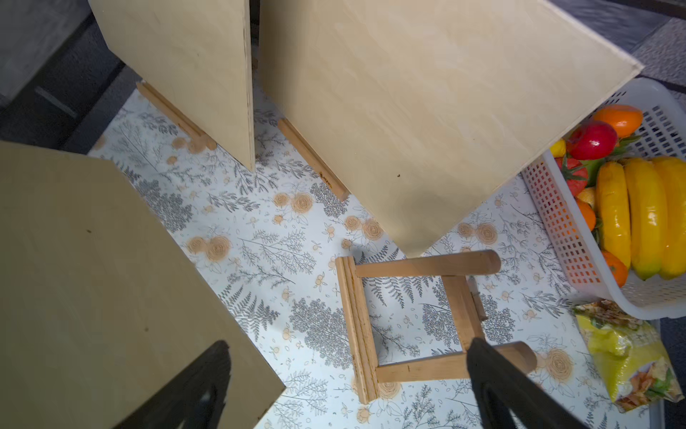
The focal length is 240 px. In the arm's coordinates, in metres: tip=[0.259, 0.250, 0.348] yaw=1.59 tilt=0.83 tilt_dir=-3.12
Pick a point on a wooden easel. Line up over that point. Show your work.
Wooden easel: pixel (458, 267)
Where the gripper would land: (348, 326)
Error right in the picture: about 0.099 m
Error up in the picture: about 0.051 m
Picture right, in the arm's axes = (cos(yaw), sin(yaw)) = (cos(1.59), sin(1.59)) = (-0.019, 1.000)
Picture up, in the arm's axes = (-sin(yaw), cos(yaw)) = (-1.000, -0.019)
Move = error right * picture right + error up * picture up = 0.099 * (-0.019, 1.000) + 0.051 * (-1.000, -0.019) = (-0.053, 0.098) m
Goal = tip + move = (0.259, 0.250) + (-0.053, 0.098) = (0.206, 0.348) m
Length of the move = sqrt((-0.053)^2 + 0.098^2) = 0.111 m
Lined up to begin with (within 0.02 m)? 0.111 >= 0.02, so no
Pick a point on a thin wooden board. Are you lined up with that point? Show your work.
Thin wooden board: pixel (427, 97)
Where the gripper would land: (348, 326)
Error right in the picture: about 0.088 m
Error up in the picture: about 0.227 m
Picture right, in the arm's axes = (cos(yaw), sin(yaw)) = (cos(1.59), sin(1.59)) = (-0.019, 1.000)
Picture up, in the arm's axes = (-sin(yaw), cos(yaw)) = (-1.000, -0.019)
Move = error right * picture right + error up * picture up = 0.088 * (-0.019, 1.000) + 0.227 * (-1.000, -0.019) = (-0.229, 0.084) m
Goal = tip + move = (0.259, 0.250) + (-0.229, 0.084) = (0.030, 0.334) m
Length of the move = sqrt((-0.229)^2 + 0.084^2) = 0.244 m
Lined up (within 0.02 m)? 0.244 >= 0.02, so no
